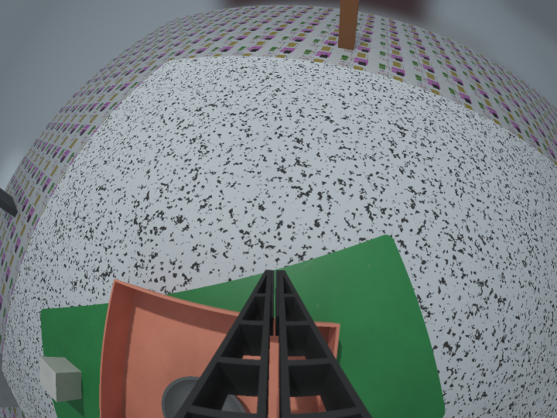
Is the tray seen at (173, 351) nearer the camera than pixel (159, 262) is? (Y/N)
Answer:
Y
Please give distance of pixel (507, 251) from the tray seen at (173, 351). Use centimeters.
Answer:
~37.8cm
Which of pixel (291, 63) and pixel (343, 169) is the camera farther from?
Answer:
pixel (291, 63)
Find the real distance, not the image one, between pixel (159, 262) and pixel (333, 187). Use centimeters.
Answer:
~19.3cm
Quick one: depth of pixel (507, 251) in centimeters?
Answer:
~16.4cm
